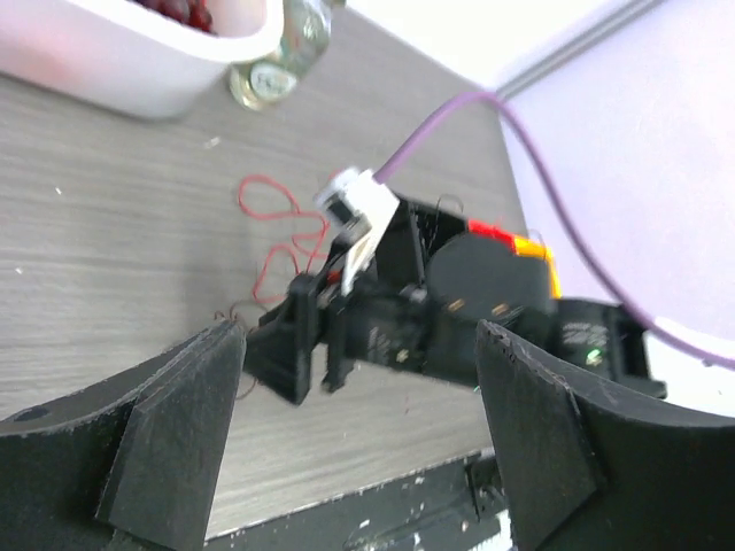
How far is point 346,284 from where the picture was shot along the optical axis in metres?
0.303

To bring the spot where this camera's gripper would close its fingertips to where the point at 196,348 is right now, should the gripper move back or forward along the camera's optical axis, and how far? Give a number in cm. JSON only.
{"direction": "back", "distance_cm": 3.4}

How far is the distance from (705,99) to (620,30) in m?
0.221

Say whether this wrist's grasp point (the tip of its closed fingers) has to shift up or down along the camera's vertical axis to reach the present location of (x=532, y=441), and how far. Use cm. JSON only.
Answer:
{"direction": "down", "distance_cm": 1.9}

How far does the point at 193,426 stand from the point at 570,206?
0.935 m

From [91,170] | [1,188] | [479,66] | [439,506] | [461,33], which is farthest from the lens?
[479,66]

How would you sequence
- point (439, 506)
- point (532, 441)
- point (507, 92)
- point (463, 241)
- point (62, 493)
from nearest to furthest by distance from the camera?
point (62, 493), point (532, 441), point (463, 241), point (439, 506), point (507, 92)

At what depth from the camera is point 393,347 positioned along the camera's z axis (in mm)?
306

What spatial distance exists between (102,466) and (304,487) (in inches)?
15.64

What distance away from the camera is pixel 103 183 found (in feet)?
1.262

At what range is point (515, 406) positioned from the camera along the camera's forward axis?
112mm

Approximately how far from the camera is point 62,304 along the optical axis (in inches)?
13.32

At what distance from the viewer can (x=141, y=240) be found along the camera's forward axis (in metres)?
0.393

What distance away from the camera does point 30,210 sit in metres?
0.342

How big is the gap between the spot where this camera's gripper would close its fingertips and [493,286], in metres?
0.112

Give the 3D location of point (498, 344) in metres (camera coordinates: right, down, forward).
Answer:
(0.036, 0.019, 0.125)

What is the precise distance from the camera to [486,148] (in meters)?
0.904

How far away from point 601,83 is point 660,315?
0.463 m

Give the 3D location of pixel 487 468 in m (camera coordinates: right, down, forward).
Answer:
(0.159, 0.255, 0.599)

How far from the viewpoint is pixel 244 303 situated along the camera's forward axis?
44.2 centimetres

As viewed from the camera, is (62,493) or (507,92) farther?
(507,92)

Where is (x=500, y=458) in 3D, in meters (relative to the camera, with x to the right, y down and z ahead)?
(0.036, 0.050, 0.124)

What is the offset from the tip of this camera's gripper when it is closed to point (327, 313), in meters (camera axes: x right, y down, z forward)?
(-0.023, 0.006, 0.148)

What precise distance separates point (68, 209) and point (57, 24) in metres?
0.136

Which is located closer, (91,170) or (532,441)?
(532,441)

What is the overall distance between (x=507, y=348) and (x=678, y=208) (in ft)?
2.733

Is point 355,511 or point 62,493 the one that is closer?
point 62,493
